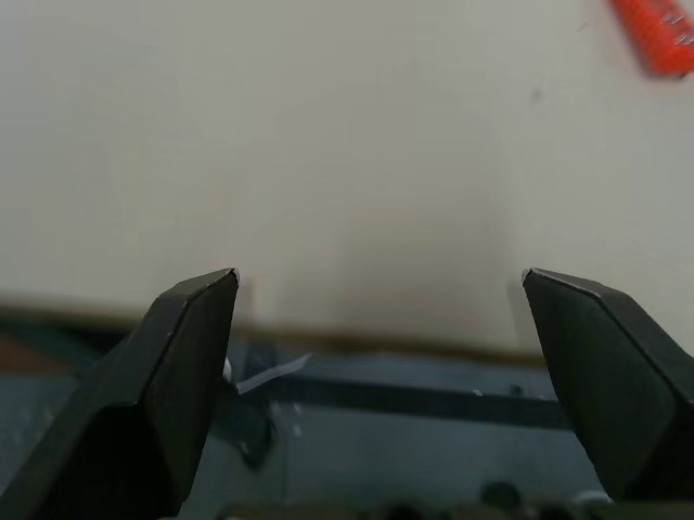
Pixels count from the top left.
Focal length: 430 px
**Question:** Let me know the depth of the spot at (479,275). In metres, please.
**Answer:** 0.110

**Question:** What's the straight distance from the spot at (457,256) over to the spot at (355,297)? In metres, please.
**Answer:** 0.030

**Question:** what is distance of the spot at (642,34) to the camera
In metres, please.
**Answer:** 0.154

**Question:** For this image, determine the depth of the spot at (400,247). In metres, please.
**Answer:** 0.114

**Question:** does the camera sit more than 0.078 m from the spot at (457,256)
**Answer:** yep

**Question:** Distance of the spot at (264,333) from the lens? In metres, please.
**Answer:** 0.106

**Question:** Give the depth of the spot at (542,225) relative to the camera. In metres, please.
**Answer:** 0.118

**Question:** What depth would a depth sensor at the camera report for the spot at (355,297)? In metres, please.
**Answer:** 0.107

